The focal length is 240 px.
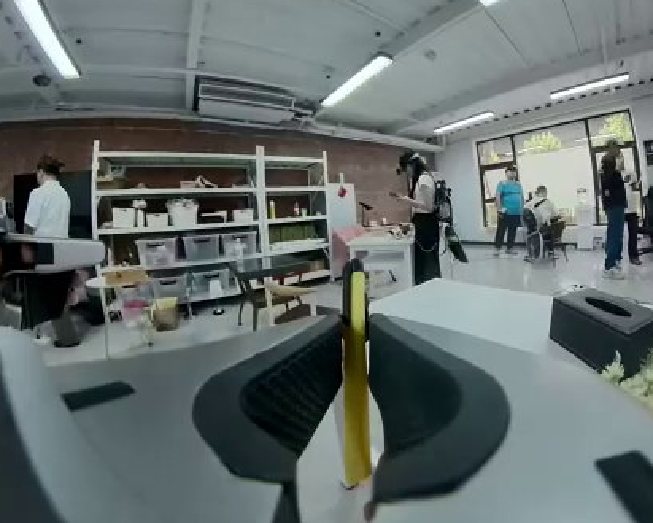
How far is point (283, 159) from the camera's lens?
312.0 cm

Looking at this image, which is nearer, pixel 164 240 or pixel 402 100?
pixel 164 240

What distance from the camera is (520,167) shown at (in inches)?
150.77

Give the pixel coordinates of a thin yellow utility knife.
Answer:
[355,393]

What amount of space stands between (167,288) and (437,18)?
3965 mm

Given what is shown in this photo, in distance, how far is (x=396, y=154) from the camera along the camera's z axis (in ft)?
15.895

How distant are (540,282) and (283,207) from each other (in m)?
3.806

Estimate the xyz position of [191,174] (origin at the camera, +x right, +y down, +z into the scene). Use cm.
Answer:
(-196.4, -115.1, 309.8)

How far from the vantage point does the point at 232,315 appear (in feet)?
8.976

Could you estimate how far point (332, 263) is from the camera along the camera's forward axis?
12.026 feet

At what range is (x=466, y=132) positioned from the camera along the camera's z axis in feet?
14.630

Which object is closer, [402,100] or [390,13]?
[390,13]

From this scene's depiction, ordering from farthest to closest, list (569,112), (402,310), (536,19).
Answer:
1. (569,112)
2. (536,19)
3. (402,310)

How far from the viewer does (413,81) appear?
2.657 metres

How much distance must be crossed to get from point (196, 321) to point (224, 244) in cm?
93.5

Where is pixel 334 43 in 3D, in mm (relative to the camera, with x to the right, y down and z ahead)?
(15, -2281, 1893)

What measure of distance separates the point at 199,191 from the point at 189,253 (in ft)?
2.416

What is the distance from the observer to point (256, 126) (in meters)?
3.345
